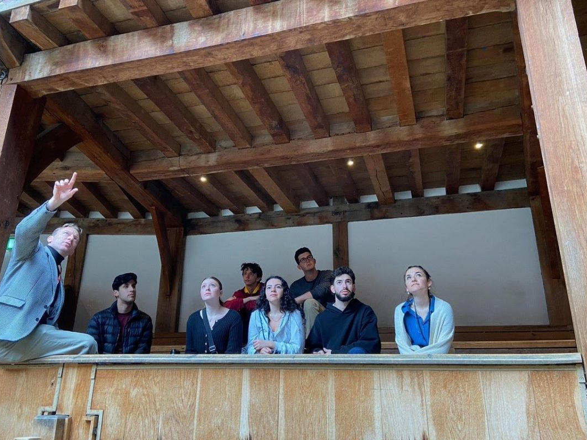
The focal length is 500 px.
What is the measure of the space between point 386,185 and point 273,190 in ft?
3.94

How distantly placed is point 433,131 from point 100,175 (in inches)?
125

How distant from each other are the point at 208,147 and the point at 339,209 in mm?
2000

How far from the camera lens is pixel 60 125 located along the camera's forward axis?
156 inches

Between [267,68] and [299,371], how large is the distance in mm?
2270

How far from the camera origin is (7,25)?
313 cm

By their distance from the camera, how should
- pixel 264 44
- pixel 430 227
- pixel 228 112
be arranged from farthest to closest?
pixel 430 227, pixel 228 112, pixel 264 44

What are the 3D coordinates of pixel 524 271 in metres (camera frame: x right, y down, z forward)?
(2.38, 0.54, 5.19)

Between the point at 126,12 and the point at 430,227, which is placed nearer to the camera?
the point at 126,12

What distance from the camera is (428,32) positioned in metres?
3.23

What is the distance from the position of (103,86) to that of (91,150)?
3.08 feet

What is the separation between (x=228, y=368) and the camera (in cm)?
221

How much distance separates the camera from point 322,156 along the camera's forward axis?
4.32 m

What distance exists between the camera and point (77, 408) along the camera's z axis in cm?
235

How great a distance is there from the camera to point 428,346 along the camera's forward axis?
2675mm

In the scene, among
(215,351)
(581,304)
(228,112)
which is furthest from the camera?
(228,112)

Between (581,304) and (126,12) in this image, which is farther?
(126,12)

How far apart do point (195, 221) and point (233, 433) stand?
4.48 meters

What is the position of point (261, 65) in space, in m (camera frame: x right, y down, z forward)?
(-0.23, -1.10, 3.55)

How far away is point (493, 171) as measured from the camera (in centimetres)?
506

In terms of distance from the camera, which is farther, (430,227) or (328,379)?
(430,227)

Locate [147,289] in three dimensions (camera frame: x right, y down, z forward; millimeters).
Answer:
(-1816, 860, 6200)

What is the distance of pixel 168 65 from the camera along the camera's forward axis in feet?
9.74
